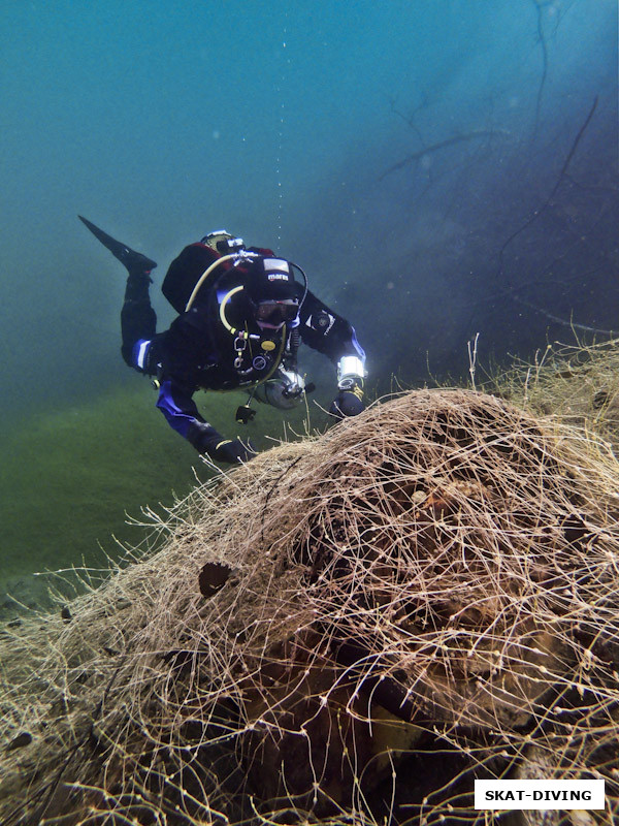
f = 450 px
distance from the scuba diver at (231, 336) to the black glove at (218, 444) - 1.5 feet
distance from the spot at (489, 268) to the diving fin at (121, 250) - 8.2 feet
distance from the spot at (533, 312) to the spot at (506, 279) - 1.1 feet
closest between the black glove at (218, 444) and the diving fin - the black glove
